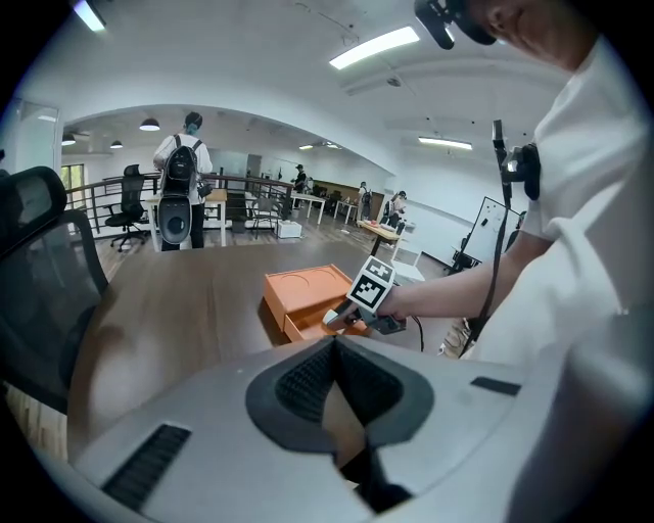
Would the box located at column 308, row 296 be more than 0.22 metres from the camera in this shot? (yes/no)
Yes.
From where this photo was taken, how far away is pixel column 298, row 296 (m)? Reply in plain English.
Roughly 0.387 metres.
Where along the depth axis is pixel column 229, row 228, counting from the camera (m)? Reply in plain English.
It's about 2.690 metres away.
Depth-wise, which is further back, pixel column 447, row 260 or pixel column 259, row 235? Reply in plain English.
I think pixel column 447, row 260.
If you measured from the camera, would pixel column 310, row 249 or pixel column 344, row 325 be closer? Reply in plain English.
Pixel column 344, row 325.
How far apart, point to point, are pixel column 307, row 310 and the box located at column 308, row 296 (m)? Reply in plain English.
The distance is about 0.035 metres.
